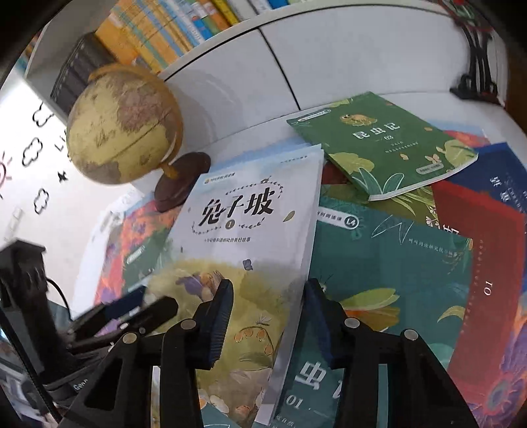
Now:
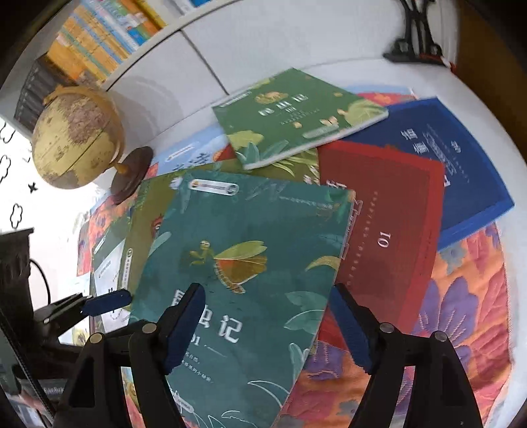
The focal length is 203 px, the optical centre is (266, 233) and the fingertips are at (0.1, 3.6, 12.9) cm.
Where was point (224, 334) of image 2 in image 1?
[338, 396]
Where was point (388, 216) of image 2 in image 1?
[491, 265]
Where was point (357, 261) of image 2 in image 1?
[470, 310]
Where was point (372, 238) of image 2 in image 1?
[480, 287]
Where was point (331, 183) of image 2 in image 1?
[446, 227]
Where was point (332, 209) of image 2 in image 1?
[457, 257]
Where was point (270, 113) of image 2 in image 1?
[366, 137]
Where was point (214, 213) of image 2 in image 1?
[329, 249]
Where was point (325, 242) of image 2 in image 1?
[452, 291]
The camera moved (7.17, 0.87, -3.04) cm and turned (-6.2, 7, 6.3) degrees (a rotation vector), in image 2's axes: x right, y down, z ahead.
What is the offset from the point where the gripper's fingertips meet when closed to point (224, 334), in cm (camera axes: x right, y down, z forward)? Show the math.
Match in image 1: (338, 396)
Lens distortion: too large to triangulate
Estimated depth ≈ 13.0 cm
Right of the camera ≈ -3.0 cm
Down from the camera ≈ 7.2 cm
Offset = (right, down, depth) - fingertips = (-3.0, 7.2, 13.0) - (0.1, 3.6, 12.9) = (-3.1, 3.6, 0.1) cm
Would the fingertips close on that exact spot? no
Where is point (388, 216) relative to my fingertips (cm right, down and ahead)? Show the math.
Match in image 1: (491, 265)
Lens distortion: too large to triangulate
Estimated depth ≈ 13.2 cm
Right of the camera ≈ 9.1 cm
Down from the camera ≈ -1.3 cm
Offset = (right, down, depth) - fingertips = (9.1, -1.3, 13.2) - (0.1, 3.6, 12.9) = (9.0, -4.9, 0.3) cm
Would the fingertips close on that exact spot? no
